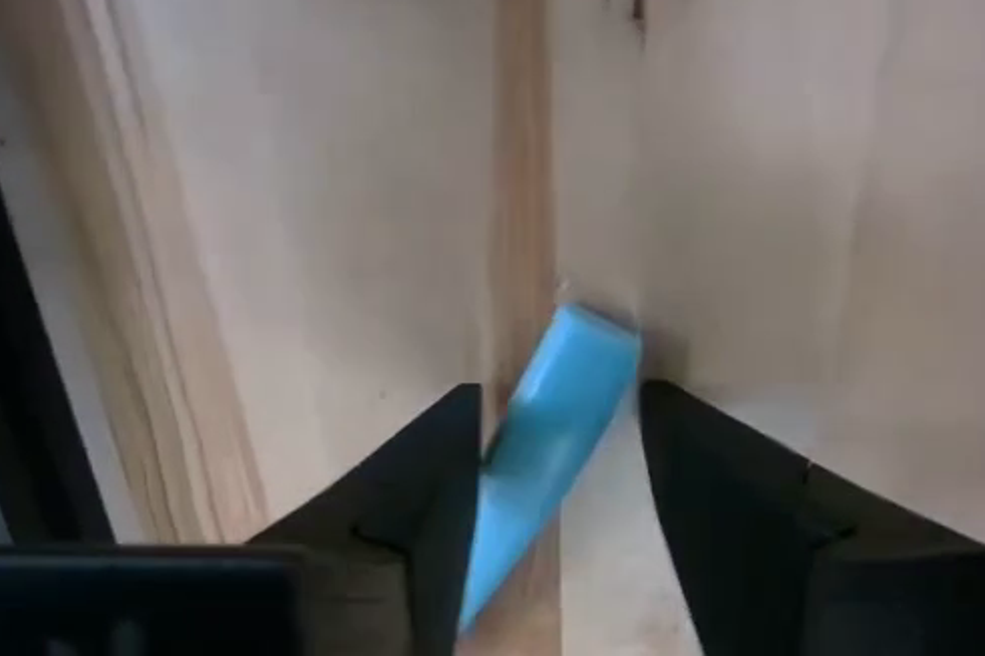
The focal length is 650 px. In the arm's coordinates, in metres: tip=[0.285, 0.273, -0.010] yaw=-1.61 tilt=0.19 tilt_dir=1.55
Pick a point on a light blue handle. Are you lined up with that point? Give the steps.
Light blue handle: pixel (580, 374)
Where the gripper would land: (572, 414)
Error right in the image ≈ 0.002 m
Error up in the image ≈ 0.013 m
Image right, in the arm's axes = (cos(yaw), sin(yaw)) = (cos(-1.61), sin(-1.61)) = (-0.039, -0.999)
Image up, in the arm's axes = (-sin(yaw), cos(yaw)) = (0.999, -0.039)
Move = error right × image right + error up × image up = 0.002 × (-0.039, -0.999) + 0.013 × (0.999, -0.039) = (0.013, -0.003) m
Target = tip + move = (0.285, 0.273) + (0.013, -0.003) = (0.298, 0.270) m
Distance to move = √(0.013² + (-0.003)²) = 0.013 m
Lined up (within 0.02 m)? 0.013 < 0.02, so yes
